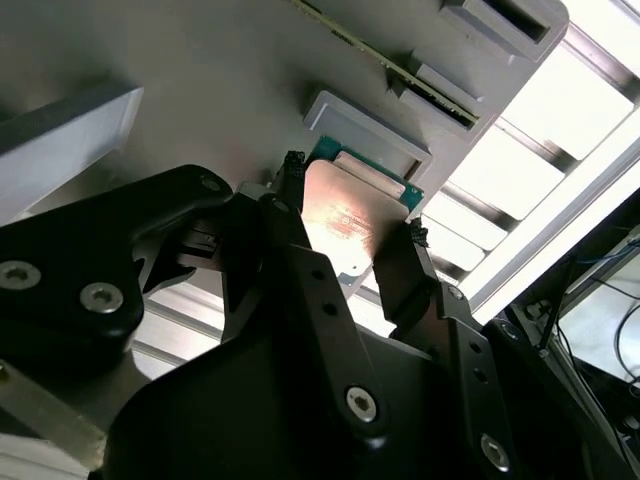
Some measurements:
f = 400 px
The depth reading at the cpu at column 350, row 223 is 150 millimeters.
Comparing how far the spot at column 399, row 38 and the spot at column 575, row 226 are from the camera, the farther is the spot at column 575, row 226.
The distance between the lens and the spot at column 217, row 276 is 228 millimeters.
